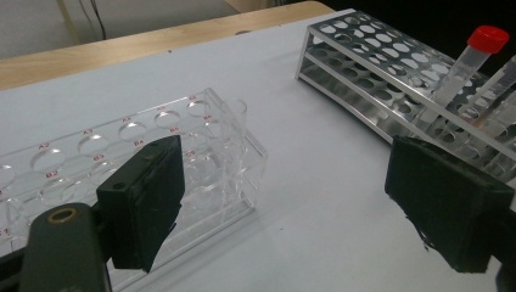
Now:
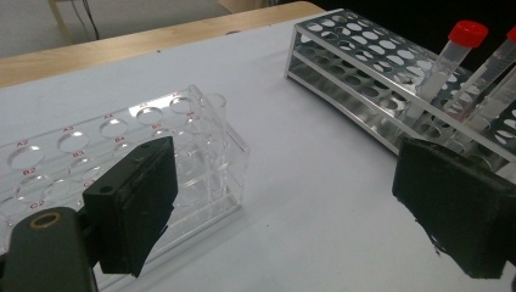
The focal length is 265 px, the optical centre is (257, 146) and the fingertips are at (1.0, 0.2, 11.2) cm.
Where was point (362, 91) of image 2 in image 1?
[374, 94]
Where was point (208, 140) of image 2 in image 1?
[226, 144]
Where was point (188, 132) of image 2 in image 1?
[204, 135]
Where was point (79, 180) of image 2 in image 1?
[97, 181]
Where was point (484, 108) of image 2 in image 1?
[501, 114]
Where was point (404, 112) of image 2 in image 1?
[418, 116]
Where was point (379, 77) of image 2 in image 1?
[392, 80]
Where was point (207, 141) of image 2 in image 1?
[225, 146]
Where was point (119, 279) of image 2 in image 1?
[137, 280]
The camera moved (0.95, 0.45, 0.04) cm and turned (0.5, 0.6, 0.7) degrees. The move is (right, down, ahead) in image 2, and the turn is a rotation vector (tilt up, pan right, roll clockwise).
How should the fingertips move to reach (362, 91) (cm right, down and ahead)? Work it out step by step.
Same point in image 1: (374, 94)
Lens distortion: small
Corrected for the turn = (374, 94) rotated by (-0.5, -0.6, -0.7) degrees = (370, 95)
Disparity in x = 370 - 362 = 8 px, too small to triangulate
Estimated depth ~ 28.1 cm
Right of the camera = (x - centre x) * depth / focal length = (362 - 257) * 28.1 / 265 = 11.1 cm
Down from the camera = (y - centre y) * depth / focal length = (91 - 146) * 28.1 / 265 = -5.8 cm
From the fingertips = (right, down, depth) - fingertips = (11.1, -5.8, 28.1) - (1.0, 0.2, 11.2) = (10.1, -6.0, 16.9) cm
Would the fingertips close on that exact spot? no
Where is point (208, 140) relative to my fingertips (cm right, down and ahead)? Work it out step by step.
Same point in image 1: (226, 144)
Lens distortion: small
Corrected for the turn = (226, 144) rotated by (-0.5, -0.6, -0.7) degrees = (223, 147)
Disparity in x = 223 - 208 = 15 px
Pixels from centre = 223 - 257 = -34 px
Depth = (focal length * move right - pixels from centre * move ahead) / disparity = (265 * 0.95 - (-34) * 0.04) / 15 = (251.75 - (-1.36)) / 15 = 253.11 / 15 = 16.9 cm
Right of the camera = (x - centre x) * depth / focal length = (208 - 257) * 16.9 / 265 = -3.1 cm
Down from the camera = (y - centre y) * depth / focal length = (140 - 146) * 16.9 / 265 = -0.4 cm
From the fingertips = (right, down, depth) - fingertips = (-3.1, -0.4, 16.9) - (1.0, 0.2, 11.2) = (-4.1, -0.6, 5.7) cm
Would the fingertips close on that exact spot? no
